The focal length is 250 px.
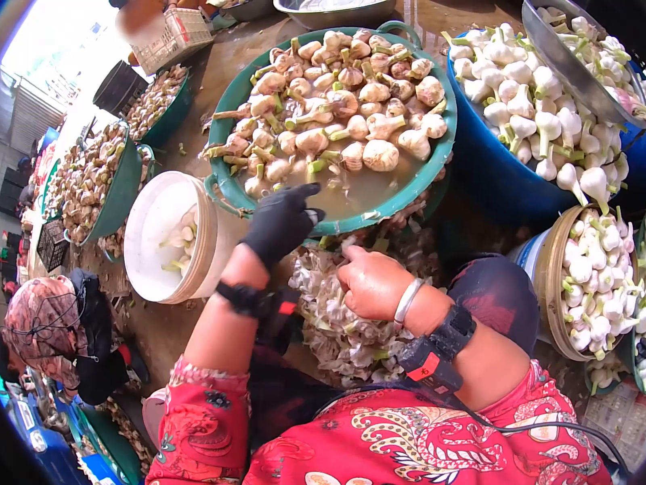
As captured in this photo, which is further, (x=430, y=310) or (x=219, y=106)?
(x=219, y=106)

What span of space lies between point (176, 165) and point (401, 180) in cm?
110.7

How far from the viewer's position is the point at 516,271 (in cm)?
24.4

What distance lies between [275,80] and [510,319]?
61.6 cm

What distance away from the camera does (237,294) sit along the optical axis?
0.878ft

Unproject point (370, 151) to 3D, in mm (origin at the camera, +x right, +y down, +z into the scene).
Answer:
(81, -158, 404)

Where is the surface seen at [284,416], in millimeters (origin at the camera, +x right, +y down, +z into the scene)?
(-65, 273, 316)

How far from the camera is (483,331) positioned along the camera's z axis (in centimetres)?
20.6

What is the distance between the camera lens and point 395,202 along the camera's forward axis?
1.250ft

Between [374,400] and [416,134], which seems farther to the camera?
[416,134]

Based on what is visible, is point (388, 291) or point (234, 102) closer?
point (388, 291)

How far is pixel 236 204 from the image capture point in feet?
1.456

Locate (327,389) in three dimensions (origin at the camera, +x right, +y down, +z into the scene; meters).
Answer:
(0.003, 0.273, 0.403)

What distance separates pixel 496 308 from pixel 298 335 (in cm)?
54.8

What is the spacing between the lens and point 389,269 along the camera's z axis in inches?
10.21

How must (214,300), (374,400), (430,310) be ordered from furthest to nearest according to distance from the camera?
(374,400)
(214,300)
(430,310)

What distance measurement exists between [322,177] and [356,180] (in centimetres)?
6.3

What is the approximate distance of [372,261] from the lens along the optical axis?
276 mm

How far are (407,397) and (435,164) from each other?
0.370 m

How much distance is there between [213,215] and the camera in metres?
0.488

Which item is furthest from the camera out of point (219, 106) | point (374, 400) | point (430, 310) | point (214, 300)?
point (219, 106)

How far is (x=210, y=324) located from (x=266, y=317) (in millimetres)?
73

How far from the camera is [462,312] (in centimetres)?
21.4
